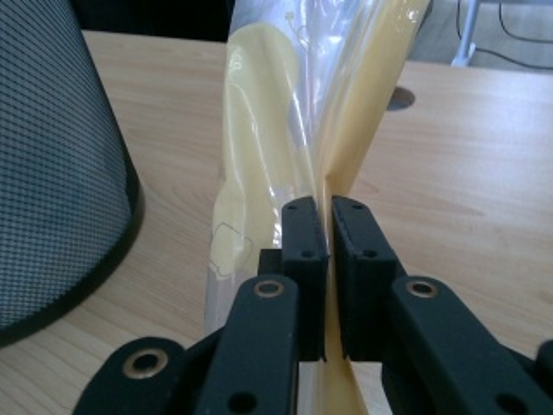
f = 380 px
distance from camera to the spot at (40, 21), in centimeters? Use a full sentence.
The range from the camera to the spot at (40, 21) is 17.7 cm.

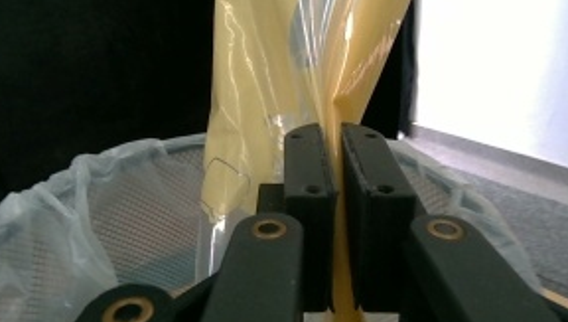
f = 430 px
distance from camera to the yellow bag at (340, 48), in centimeters? Use a full sentence.
The range from the camera to the yellow bag at (340, 48) is 10.9 cm.

